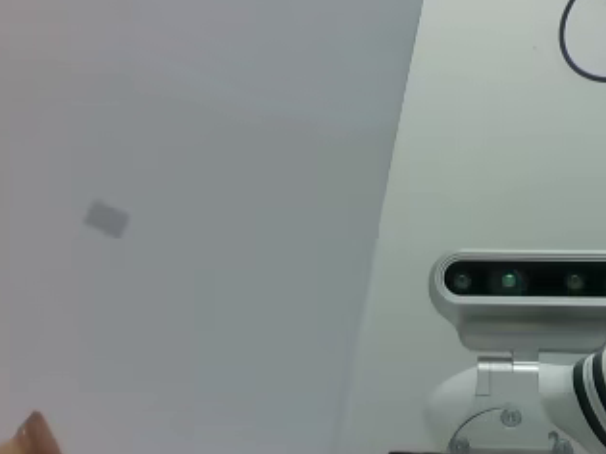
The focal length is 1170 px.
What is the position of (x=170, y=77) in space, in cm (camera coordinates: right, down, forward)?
(-9.7, -11.0, 87.1)

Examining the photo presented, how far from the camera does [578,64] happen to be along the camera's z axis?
83.70 inches

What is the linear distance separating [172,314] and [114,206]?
0.090 meters

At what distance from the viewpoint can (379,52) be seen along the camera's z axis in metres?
0.857

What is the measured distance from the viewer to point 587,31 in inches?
84.37

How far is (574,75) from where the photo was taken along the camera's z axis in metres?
2.139

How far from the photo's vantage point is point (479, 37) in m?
2.163

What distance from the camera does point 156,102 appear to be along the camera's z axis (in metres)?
0.871

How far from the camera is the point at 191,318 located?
86.1 centimetres

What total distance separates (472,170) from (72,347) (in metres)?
1.378

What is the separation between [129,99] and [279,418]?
10.21 inches

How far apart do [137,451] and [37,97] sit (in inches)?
10.66

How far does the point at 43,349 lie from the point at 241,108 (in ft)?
0.749

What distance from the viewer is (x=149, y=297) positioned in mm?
865

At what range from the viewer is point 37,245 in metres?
0.875

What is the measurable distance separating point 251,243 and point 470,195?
4.373ft

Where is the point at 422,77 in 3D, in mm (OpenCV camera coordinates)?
(222, -278, 2172)

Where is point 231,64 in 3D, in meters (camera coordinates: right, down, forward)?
(-0.052, -0.120, 0.867)
